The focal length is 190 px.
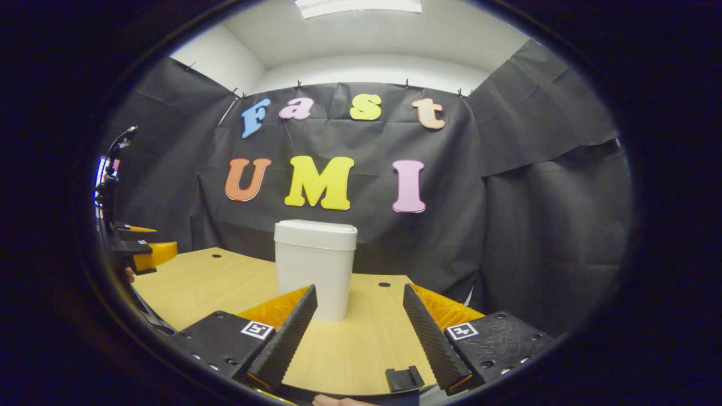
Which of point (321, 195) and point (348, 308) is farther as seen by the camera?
point (321, 195)

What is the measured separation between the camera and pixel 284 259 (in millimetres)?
374

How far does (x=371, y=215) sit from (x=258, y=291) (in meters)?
0.634

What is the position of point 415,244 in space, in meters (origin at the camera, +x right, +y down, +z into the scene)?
(0.260, 0.198, 0.865)

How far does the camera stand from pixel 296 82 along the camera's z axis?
0.959 meters

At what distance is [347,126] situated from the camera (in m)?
0.930

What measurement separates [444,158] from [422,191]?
24.8cm

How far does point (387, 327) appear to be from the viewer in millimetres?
383

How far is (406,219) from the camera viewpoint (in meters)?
0.865

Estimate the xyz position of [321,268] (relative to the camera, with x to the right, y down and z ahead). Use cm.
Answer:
(-9.5, 14.9, 38.0)

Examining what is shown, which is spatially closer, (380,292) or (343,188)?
(380,292)

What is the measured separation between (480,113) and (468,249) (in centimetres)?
90.8

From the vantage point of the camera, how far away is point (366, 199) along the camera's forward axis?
89.2cm

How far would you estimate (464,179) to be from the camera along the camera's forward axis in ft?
2.771

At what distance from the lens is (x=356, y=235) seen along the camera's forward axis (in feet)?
1.380

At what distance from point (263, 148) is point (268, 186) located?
0.940 ft

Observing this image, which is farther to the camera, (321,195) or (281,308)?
(321,195)

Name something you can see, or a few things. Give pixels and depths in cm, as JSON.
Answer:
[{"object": "garbage bin", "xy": [315, 268], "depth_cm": 37.9}]
